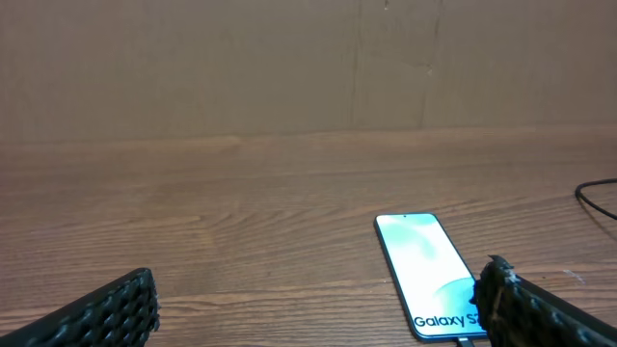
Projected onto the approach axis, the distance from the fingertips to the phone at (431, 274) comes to 0.159 metres.
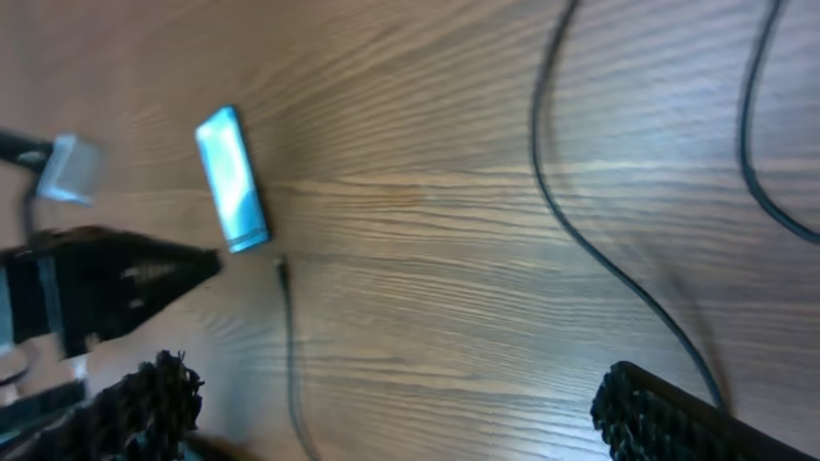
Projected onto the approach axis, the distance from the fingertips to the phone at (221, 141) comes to 0.392 metres.
